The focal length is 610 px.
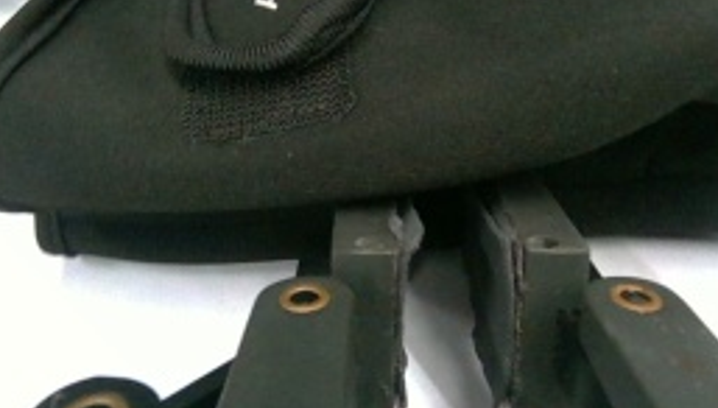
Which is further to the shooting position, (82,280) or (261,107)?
(82,280)

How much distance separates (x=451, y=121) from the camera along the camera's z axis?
0.259 ft

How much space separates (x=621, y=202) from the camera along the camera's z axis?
10.3 cm

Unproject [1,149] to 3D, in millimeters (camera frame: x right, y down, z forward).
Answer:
(-52, -8, 90)

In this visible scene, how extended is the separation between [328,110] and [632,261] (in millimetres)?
57

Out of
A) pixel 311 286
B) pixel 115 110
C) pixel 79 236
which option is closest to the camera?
pixel 311 286

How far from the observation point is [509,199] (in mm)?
82

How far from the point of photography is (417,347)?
11.3cm

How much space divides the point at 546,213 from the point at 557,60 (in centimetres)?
2.1

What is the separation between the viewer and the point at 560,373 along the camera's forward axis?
2.93 inches

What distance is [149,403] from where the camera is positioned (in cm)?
5.6

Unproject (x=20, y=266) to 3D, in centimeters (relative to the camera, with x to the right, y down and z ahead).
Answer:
(-6.9, 1.3, 12.6)

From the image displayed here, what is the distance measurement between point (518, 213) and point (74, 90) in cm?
6.5

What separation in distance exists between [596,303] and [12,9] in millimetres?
163

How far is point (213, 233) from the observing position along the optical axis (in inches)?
4.09

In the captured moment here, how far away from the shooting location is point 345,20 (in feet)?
0.321

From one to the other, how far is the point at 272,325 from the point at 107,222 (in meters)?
0.060

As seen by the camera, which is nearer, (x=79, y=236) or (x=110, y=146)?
(x=110, y=146)

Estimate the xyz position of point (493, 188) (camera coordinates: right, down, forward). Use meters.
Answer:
(0.019, -0.002, 0.086)

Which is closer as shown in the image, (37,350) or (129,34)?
(129,34)

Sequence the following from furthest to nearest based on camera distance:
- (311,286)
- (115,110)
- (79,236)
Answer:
(79,236), (115,110), (311,286)

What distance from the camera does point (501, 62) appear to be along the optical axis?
8.1 cm

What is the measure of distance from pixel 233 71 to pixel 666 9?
6.4 cm
